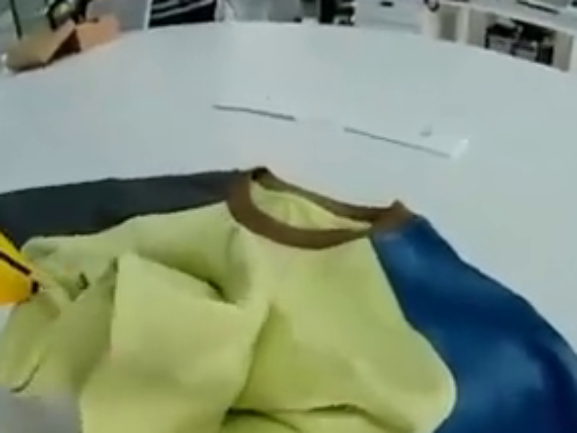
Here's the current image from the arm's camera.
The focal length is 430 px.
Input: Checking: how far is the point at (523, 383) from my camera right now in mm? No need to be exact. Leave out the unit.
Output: 178
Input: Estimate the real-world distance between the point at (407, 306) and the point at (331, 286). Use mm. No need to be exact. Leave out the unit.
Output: 46
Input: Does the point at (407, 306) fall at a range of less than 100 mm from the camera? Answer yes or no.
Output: no
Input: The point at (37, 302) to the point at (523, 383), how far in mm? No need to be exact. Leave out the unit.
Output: 233
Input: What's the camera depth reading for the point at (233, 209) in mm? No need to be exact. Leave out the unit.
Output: 317
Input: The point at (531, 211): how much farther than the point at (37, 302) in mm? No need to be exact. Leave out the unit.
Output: 143
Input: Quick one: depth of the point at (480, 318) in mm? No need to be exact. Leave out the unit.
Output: 213
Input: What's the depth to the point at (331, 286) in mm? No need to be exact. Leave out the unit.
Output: 243
